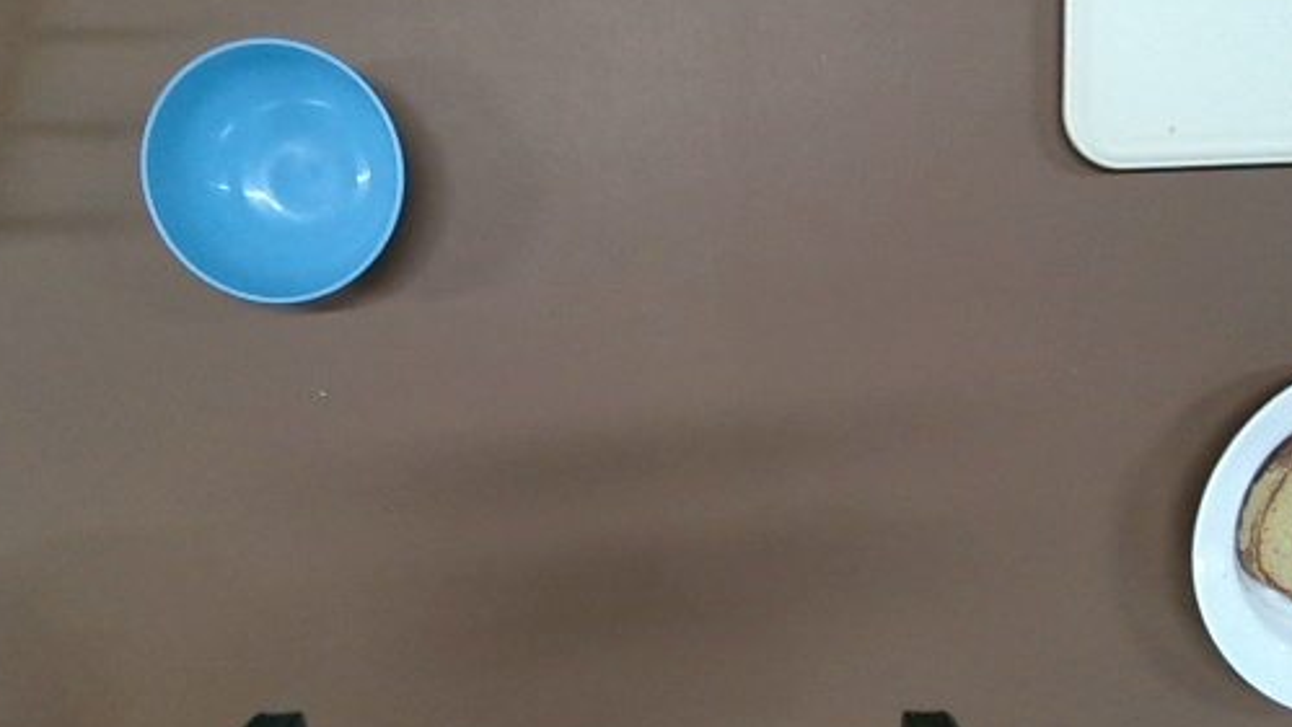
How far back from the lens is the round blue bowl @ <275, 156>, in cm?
The camera is separated from the round blue bowl @ <275, 156> by 55 centimeters.
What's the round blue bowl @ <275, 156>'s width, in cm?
The real-world width of the round blue bowl @ <275, 156> is close to 13 centimeters.
